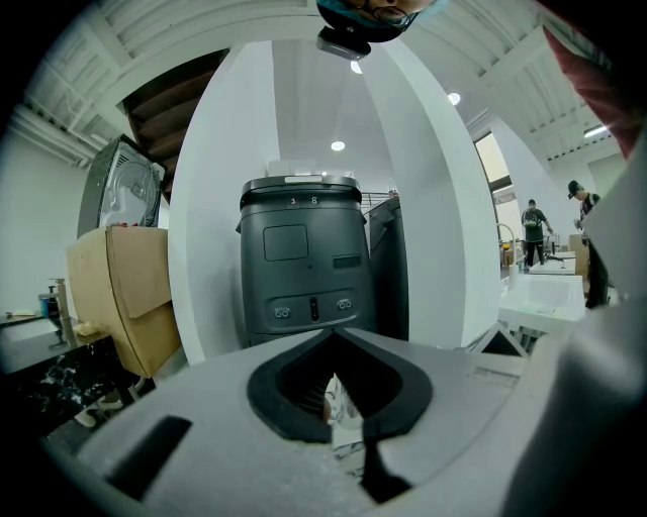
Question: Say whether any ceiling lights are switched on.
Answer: Yes, some ceiling lights are on.

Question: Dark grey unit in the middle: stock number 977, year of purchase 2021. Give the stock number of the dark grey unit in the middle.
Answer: The stock number of the dark grey unit is 977.

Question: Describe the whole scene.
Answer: A wide fisheye view shows a white room with a large dark grey bin-like unit standing between two white wall sections. A cardboard box and a dark appliance with a round front are on the left, while a white sink and two people are on the right. Part of a gripper fills the foreground, and part of a face with glasses shows at the top.

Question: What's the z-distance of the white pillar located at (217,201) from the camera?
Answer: It's 60.1cm away.

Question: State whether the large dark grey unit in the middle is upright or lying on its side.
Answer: Upright

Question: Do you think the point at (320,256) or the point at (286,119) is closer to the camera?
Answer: The nearer one is the point at (320,256).

